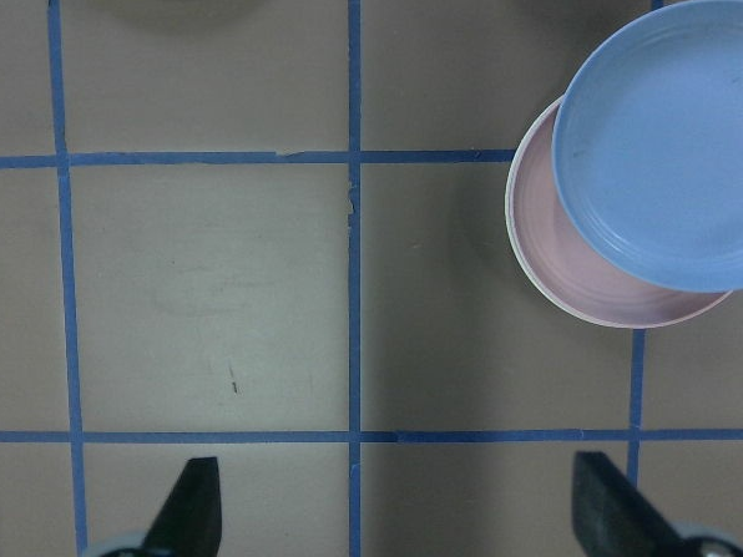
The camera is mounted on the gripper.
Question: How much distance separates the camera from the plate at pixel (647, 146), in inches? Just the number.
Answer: 17.4

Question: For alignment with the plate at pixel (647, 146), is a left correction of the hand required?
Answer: No

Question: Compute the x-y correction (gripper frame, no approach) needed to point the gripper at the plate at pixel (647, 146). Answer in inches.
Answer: right by 8.5 and up by 4.4

